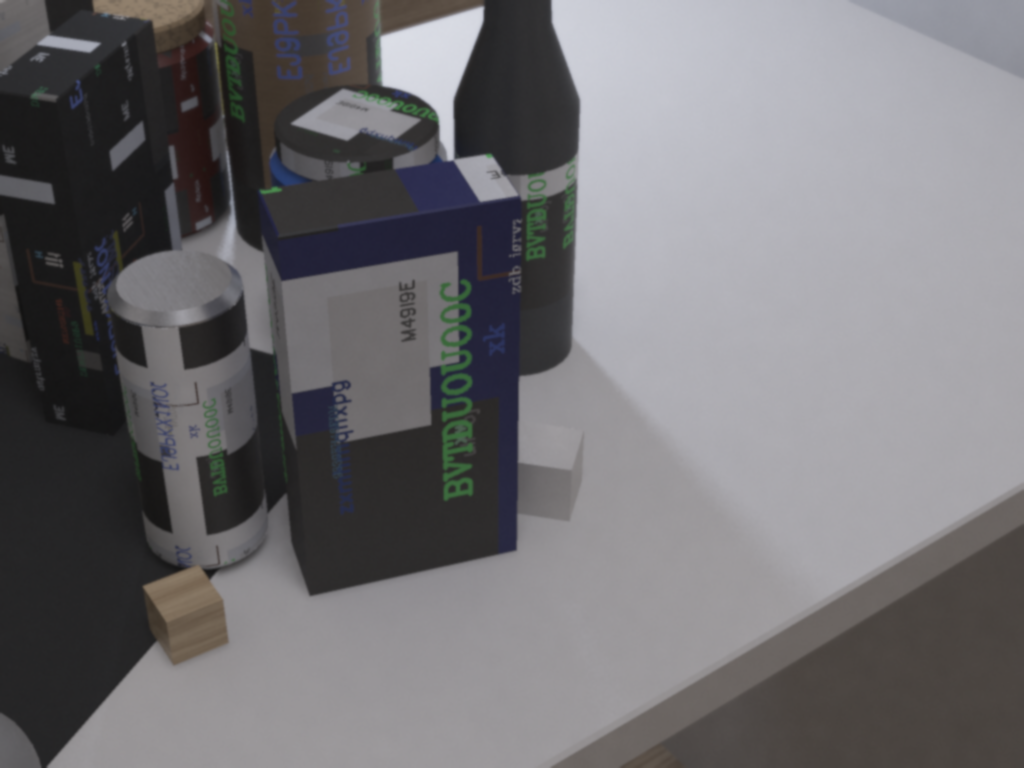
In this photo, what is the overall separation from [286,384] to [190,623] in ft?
0.343

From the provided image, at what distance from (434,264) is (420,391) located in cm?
5.9

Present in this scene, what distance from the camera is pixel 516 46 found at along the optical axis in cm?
73.6

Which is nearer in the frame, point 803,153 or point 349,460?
point 349,460

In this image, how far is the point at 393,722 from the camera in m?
0.642

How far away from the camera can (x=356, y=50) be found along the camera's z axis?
85.9 cm

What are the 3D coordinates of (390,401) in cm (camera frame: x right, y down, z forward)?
(-4.8, 0.7, 65.2)

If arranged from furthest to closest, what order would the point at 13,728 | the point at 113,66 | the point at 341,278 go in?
the point at 113,66 → the point at 341,278 → the point at 13,728

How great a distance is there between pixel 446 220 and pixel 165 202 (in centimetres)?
23.1

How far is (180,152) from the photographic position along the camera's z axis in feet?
2.945

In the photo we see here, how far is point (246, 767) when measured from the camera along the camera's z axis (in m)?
0.623

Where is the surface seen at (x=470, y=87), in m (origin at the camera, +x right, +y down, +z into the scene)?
(-0.019, -0.136, 0.752)

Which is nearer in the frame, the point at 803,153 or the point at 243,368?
the point at 243,368

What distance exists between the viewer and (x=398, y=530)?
27.25 inches

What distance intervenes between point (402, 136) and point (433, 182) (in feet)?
0.429

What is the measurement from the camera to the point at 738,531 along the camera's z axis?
73.4 centimetres

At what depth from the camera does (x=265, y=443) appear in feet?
2.562
